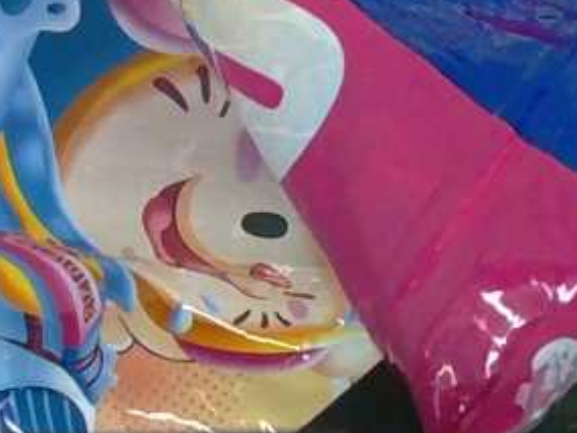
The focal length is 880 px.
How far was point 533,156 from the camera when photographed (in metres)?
0.089

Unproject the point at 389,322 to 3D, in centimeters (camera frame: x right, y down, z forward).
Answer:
(1.0, 1.1, 8.8)

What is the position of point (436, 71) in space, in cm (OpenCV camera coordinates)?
(1.7, -1.6, 9.6)

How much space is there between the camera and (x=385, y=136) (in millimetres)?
94

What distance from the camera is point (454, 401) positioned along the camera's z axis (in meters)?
0.081

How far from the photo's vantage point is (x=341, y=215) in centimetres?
9.5

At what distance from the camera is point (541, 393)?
0.079m

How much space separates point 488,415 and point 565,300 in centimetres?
1.3

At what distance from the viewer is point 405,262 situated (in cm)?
8.8

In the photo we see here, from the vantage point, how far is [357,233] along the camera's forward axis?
9.3cm

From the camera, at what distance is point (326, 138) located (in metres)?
0.097

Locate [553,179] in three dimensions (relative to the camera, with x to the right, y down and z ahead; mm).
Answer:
(27, -4, 88)

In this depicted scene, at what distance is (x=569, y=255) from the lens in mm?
83
